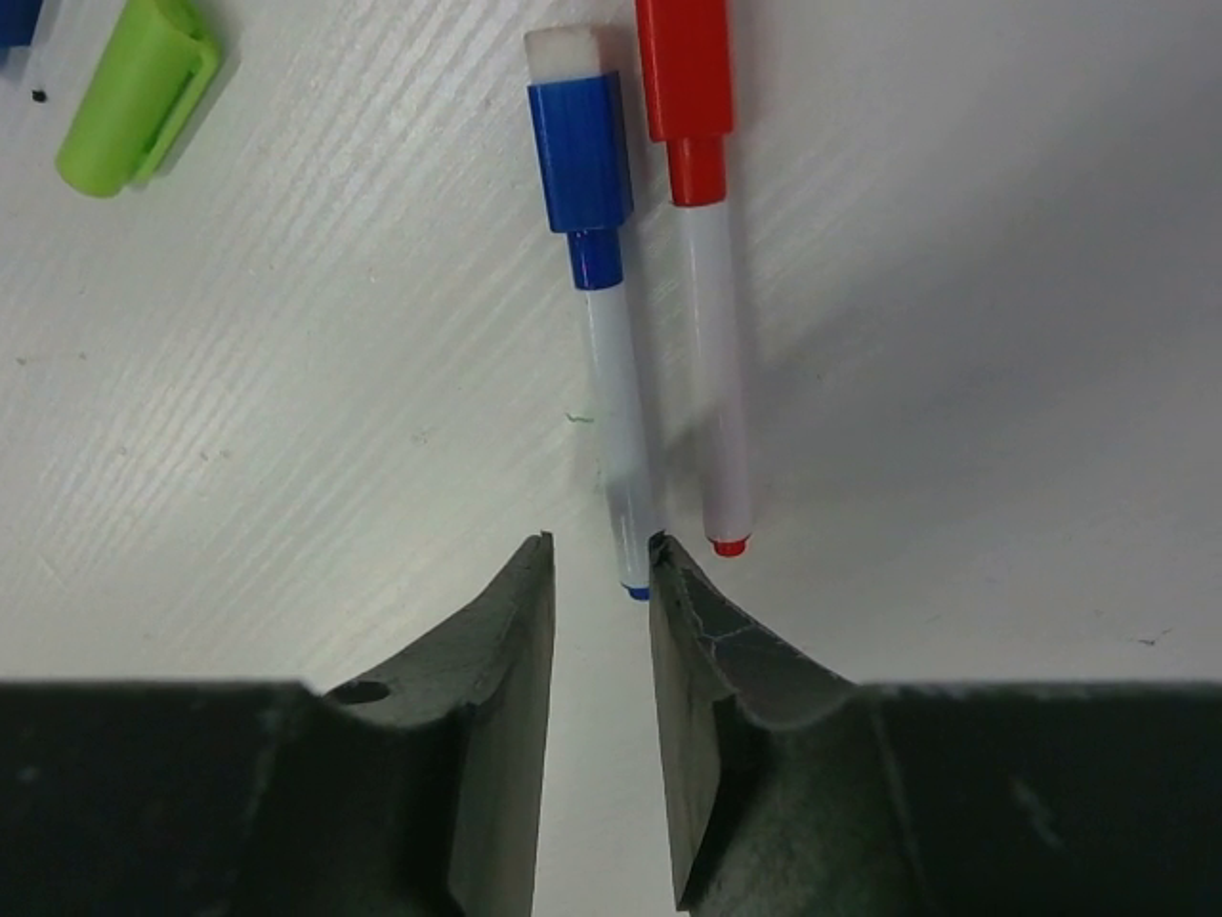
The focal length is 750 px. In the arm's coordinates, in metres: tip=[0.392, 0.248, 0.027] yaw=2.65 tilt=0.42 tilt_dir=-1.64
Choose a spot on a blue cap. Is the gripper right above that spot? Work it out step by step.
Blue cap: at (575, 113)
Spot straight below the gripper: (612, 510)
Error right in the image: about -0.005 m
Error up in the image: about 0.079 m
Image right, in the arm's axes = (cos(yaw), sin(yaw)) = (cos(2.65), sin(2.65)) = (-0.882, 0.472)
Image up, in the arm's axes = (-sin(yaw), cos(yaw)) = (-0.472, -0.882)
Move = error right * image right + error up * image up = -0.005 * (-0.882, 0.472) + 0.079 * (-0.472, -0.882) = (-0.033, -0.072) m
Goal = tip + move = (0.392, 0.248) + (-0.033, -0.072) = (0.359, 0.176) m
Length of the move = sqrt((-0.033)^2 + (-0.072)^2) = 0.079 m
Lined up (within 0.02 m)? 0.079 >= 0.02, so no
